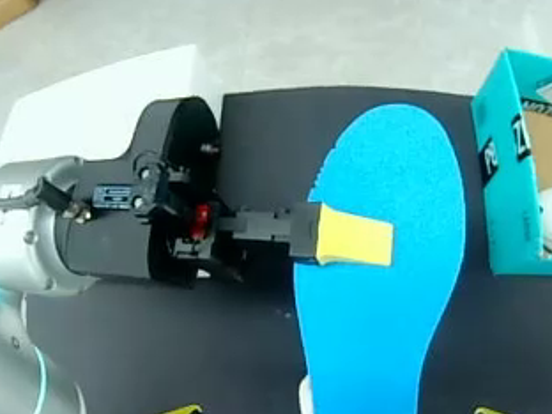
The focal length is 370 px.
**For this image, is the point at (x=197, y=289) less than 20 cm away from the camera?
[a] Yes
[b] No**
[b]

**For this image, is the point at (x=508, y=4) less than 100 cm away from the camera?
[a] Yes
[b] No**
[b]

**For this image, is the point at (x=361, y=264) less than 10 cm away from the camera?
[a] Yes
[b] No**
[b]

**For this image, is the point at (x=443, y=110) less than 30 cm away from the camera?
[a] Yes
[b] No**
[b]

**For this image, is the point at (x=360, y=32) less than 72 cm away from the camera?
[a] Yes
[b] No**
[b]

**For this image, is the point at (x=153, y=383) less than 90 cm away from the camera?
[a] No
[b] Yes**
[b]

